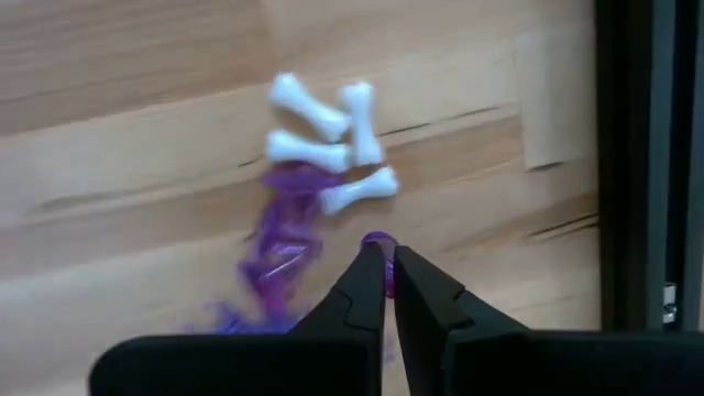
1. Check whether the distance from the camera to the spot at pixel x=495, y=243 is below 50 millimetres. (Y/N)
N
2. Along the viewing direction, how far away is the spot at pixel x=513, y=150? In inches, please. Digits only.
4.8
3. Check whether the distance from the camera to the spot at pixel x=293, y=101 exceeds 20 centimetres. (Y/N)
N
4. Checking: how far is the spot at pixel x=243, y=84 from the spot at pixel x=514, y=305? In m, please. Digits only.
0.125
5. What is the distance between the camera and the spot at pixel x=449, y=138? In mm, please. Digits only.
118
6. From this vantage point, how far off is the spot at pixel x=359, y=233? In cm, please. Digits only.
12.4
